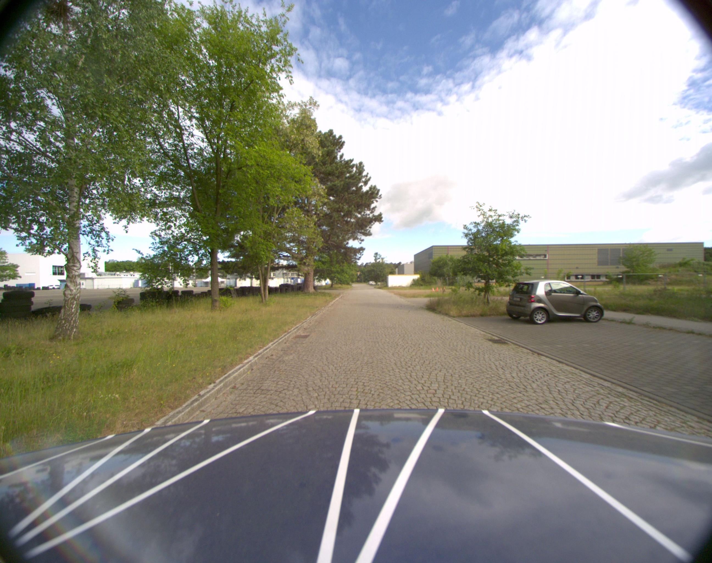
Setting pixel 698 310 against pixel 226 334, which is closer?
pixel 226 334

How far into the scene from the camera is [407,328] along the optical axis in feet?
29.5

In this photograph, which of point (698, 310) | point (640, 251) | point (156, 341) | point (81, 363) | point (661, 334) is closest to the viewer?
point (81, 363)

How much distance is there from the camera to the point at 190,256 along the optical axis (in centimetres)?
981

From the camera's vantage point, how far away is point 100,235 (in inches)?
304

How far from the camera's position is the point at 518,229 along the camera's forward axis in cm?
1285

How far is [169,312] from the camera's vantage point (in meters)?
11.1

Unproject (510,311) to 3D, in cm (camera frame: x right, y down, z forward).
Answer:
(597, 105, 973)

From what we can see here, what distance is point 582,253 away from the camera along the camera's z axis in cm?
6309

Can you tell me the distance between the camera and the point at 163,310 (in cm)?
1133

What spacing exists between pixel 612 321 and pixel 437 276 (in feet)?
138

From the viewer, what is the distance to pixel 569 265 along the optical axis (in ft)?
207

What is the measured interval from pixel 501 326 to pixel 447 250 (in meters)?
57.8

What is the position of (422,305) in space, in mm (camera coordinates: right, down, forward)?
(4501, 1451, 17373)

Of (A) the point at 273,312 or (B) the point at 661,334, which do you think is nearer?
(B) the point at 661,334

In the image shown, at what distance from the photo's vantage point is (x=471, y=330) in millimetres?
8937

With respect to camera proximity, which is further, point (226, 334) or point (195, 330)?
point (195, 330)

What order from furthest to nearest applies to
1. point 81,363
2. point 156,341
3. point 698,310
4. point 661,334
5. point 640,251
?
1. point 640,251
2. point 698,310
3. point 661,334
4. point 156,341
5. point 81,363

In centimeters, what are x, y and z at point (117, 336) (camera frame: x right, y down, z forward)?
(-597, 129, 624)

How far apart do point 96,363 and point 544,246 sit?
7903cm

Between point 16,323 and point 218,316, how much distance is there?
5.07 meters

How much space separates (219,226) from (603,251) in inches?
3389

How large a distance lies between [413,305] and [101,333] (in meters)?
15.4
